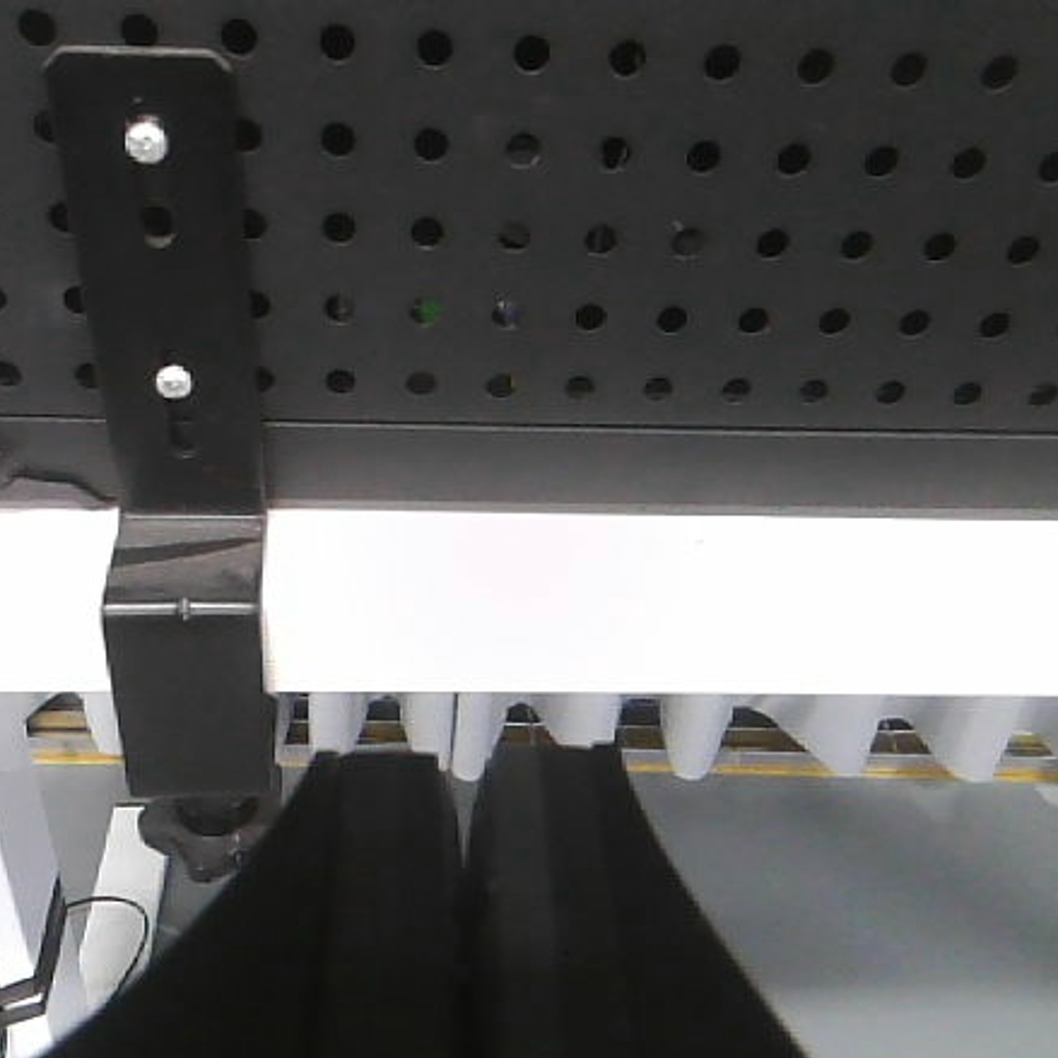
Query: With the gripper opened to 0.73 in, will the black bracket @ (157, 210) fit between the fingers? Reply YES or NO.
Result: NO
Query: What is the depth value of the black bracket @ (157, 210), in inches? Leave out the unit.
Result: 8.6
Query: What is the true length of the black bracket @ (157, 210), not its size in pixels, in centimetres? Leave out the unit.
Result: 14.9
